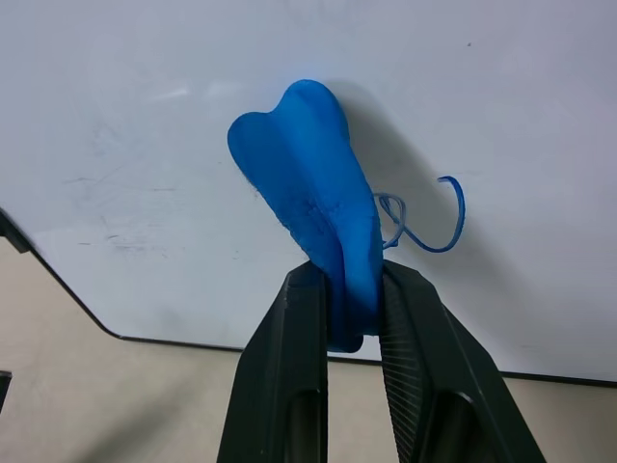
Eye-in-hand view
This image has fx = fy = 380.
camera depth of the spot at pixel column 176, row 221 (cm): 16
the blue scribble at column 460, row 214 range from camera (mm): 129
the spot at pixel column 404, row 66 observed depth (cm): 10
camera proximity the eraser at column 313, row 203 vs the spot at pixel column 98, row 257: eraser at column 313, row 203
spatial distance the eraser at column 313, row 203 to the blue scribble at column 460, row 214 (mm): 63
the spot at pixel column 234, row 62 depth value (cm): 11
